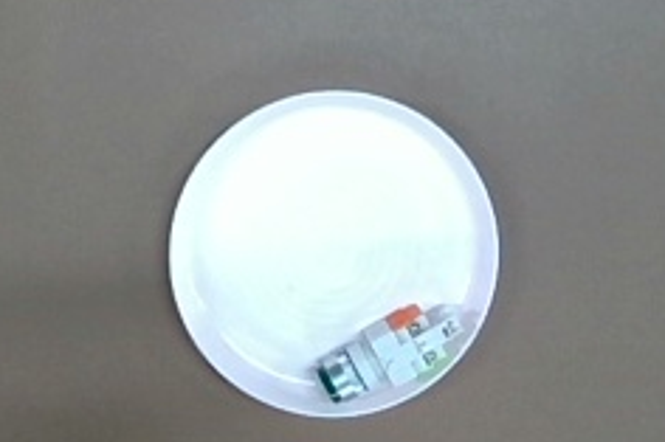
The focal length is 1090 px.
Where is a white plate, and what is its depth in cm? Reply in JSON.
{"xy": [336, 212], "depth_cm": 62.6}
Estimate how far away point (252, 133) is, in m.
0.615
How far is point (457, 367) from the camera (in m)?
0.638
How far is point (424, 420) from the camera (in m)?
0.642
